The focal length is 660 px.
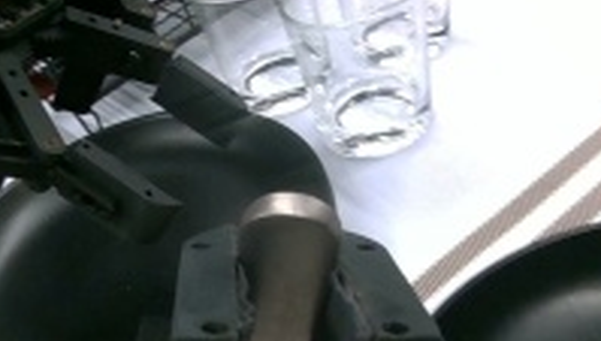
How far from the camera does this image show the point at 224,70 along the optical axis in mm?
419

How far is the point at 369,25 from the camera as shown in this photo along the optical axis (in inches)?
12.53

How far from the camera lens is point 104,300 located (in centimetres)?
30.6

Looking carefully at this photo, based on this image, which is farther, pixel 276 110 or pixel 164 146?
pixel 276 110

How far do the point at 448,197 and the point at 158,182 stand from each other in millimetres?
155

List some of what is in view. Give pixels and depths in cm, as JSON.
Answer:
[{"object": "fork", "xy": [279, 321], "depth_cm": 9.9}]

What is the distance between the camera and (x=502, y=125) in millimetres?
365

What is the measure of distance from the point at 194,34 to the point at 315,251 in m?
0.414

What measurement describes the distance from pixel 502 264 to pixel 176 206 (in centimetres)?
12.7

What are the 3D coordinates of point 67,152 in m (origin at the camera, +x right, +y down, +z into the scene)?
(-0.077, -0.006, 0.213)

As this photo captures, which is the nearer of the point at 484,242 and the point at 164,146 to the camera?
the point at 484,242

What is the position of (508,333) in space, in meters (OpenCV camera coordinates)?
(0.077, 0.061, 0.248)

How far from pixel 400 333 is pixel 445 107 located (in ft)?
1.056

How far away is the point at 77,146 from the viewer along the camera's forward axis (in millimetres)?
214

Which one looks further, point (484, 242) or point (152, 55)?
point (484, 242)

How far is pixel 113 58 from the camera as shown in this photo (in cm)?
27.5

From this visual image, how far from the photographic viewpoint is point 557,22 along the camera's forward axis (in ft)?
1.399

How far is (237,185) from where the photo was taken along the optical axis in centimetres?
34.4
